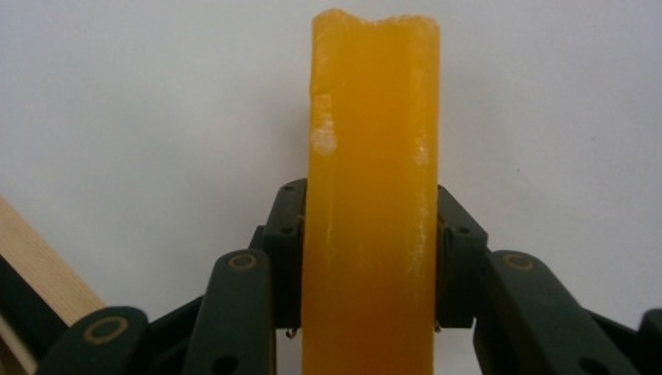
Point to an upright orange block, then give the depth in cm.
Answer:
(372, 194), 7.5 cm

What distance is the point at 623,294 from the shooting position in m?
0.132

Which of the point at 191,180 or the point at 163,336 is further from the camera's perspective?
the point at 191,180

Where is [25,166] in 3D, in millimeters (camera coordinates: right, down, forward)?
(-128, -9, 142)

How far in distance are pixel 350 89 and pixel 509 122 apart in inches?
3.50

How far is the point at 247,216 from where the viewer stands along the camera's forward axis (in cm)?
13.9

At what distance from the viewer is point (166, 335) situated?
6.5cm

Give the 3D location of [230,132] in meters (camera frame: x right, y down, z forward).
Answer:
(-0.041, -0.023, 0.140)

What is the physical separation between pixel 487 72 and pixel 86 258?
0.182 meters

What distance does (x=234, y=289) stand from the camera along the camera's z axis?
0.210ft

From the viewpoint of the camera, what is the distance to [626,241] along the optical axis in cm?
13.2

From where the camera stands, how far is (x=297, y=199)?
9.5 cm

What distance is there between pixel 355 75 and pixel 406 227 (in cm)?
3.6

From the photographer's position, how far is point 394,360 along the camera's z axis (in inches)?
2.96

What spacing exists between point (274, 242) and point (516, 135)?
10.9 cm

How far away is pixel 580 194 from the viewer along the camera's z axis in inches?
5.23

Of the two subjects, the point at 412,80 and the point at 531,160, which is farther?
the point at 531,160
